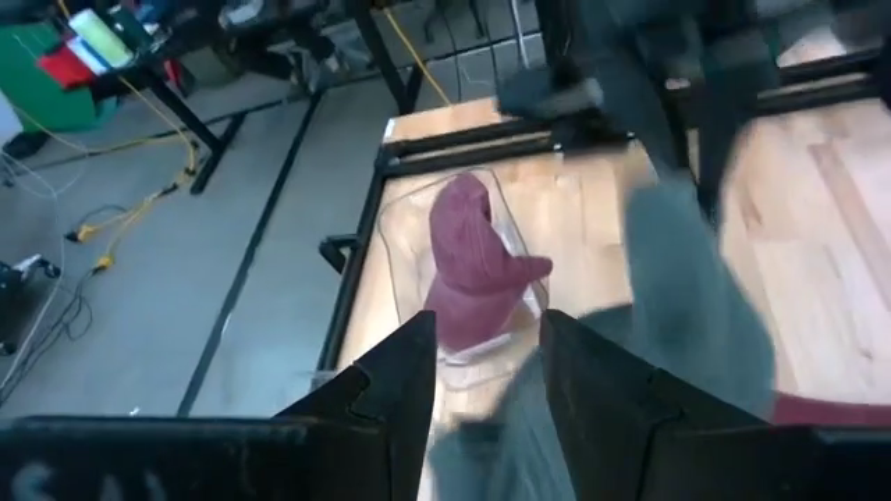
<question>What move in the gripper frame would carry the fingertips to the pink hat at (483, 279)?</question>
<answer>right 0.025 meters, down 0.131 meters, forward 0.343 meters</answer>
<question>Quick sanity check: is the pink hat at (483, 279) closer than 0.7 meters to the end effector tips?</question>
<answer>yep</answer>
